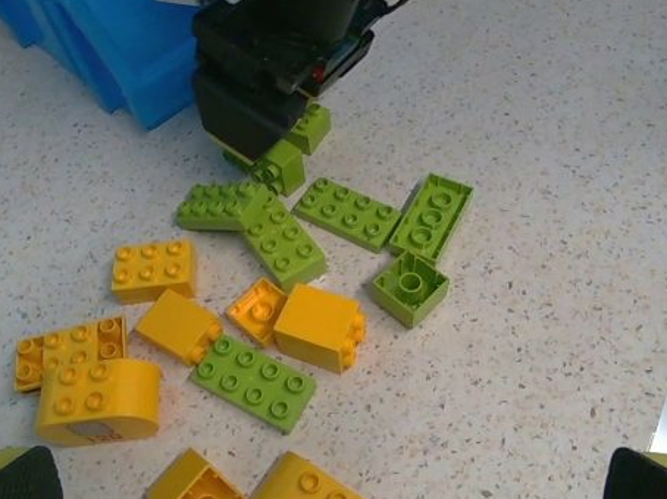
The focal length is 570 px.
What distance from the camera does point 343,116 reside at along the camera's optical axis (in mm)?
438

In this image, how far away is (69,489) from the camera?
292 mm

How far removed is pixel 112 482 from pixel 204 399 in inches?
2.48

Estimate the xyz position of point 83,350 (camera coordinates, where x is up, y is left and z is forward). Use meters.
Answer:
(-0.056, 0.139, 0.312)

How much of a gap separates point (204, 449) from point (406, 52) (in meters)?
0.35

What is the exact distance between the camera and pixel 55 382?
286mm

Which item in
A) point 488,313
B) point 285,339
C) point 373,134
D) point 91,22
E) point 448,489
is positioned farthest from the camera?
point 373,134

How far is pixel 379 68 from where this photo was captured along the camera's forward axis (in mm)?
468

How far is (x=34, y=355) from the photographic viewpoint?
12.54 inches

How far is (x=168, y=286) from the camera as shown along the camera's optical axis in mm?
342

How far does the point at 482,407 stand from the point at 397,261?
93 mm

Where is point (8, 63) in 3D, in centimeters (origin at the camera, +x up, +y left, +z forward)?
(16.5, 28.9, 50.3)

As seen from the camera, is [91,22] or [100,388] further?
[91,22]

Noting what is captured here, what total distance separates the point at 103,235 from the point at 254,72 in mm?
173

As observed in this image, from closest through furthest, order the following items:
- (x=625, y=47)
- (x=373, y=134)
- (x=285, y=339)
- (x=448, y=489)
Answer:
(x=448, y=489) < (x=285, y=339) < (x=373, y=134) < (x=625, y=47)

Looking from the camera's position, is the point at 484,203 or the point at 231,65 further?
the point at 484,203

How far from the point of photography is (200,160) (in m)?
0.42

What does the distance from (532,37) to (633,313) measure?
258 millimetres

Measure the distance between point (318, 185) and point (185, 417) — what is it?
171 millimetres

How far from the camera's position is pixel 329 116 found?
42.2cm

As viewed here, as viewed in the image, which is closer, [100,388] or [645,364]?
[100,388]

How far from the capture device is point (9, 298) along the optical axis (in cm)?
36.2

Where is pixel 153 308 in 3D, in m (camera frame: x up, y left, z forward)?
(-0.035, 0.106, 0.334)
